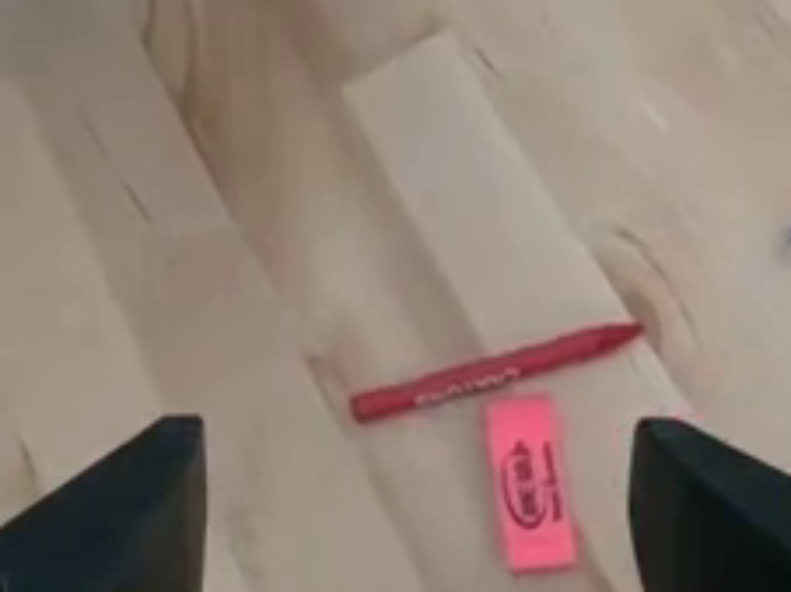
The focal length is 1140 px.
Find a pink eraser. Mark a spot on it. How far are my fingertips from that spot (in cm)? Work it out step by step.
Where the fingertips would meet: at (432, 461), depth ≈ 10.9 cm
Pink eraser: at (533, 488), depth ≈ 32.2 cm
Forward = object depth − fingertip depth = 32.2 − 10.9 = 21.3 cm
Right of the fingertips ≈ 4.9 cm
Down from the fingertips ≈ 4.4 cm
Straight-line distance = √(forward² + right² + down²) = √(21.3² + 4.9² + 4.4²) = 22.3 cm
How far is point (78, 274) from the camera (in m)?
0.380
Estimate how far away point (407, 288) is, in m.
0.354
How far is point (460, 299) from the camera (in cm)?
35.0
